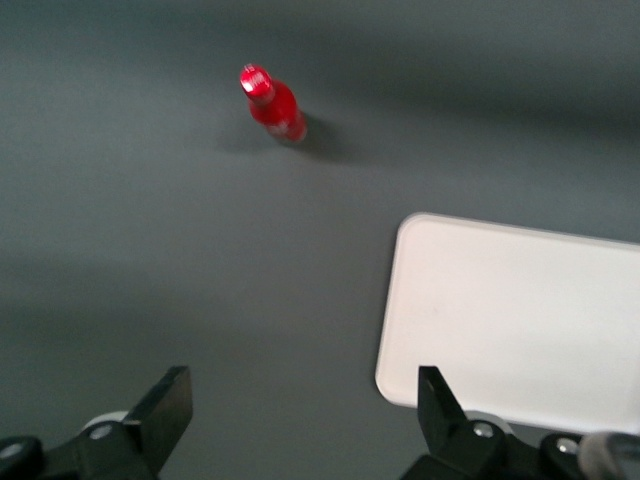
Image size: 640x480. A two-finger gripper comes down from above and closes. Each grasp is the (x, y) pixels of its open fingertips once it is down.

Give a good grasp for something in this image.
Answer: [[235, 116], [295, 81]]

